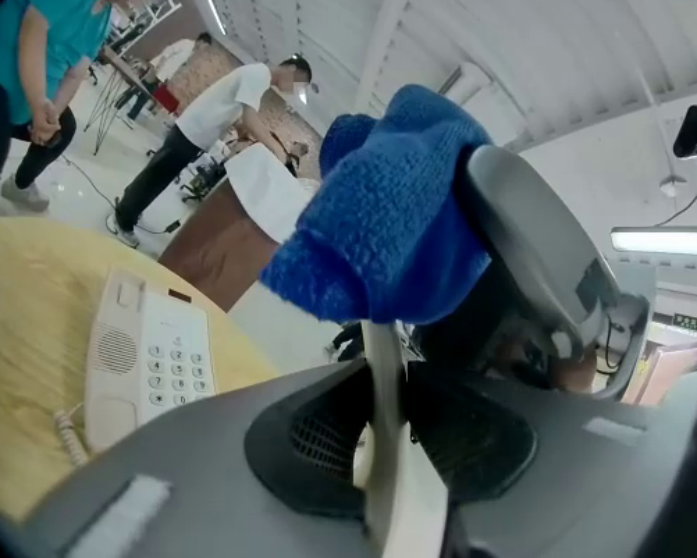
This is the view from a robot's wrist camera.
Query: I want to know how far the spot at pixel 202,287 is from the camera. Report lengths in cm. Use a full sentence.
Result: In camera coordinates, the spot at pixel 202,287 has a depth of 85.9 centimeters.
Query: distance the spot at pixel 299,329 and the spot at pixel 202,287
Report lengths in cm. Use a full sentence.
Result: The estimated distance from the spot at pixel 202,287 to the spot at pixel 299,329 is 164.6 centimeters.
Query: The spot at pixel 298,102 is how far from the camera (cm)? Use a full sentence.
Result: The range from the camera to the spot at pixel 298,102 is 365.9 centimeters.
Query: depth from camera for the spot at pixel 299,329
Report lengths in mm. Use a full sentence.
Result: The estimated depth of the spot at pixel 299,329 from the camera is 2415 millimeters.
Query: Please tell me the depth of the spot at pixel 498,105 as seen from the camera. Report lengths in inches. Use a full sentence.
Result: The spot at pixel 498,105 has a depth from the camera of 40.4 inches.
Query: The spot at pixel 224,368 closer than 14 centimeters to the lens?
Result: No
